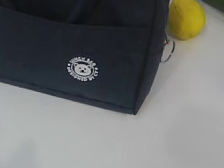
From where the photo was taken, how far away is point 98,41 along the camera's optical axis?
36.0 cm

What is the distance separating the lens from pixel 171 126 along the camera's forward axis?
42.9 centimetres

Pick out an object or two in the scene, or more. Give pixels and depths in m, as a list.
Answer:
- lunch bag (58,22): 0.353 m
- lemon (187,17): 0.507 m

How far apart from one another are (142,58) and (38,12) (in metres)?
0.12

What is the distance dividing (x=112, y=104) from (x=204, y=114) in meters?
0.11

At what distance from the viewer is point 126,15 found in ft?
1.11

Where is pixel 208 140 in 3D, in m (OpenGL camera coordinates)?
(0.108, -0.065, -0.421)

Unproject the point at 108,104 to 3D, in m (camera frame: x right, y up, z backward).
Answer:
(-0.003, -0.024, -0.427)

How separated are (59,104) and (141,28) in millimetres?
151

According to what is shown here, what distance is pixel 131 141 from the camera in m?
0.41

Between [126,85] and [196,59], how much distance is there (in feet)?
0.49

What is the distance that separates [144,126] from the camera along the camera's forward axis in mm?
427

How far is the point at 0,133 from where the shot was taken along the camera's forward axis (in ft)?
1.33

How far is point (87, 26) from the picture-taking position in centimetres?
35.0

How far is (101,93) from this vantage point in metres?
0.42
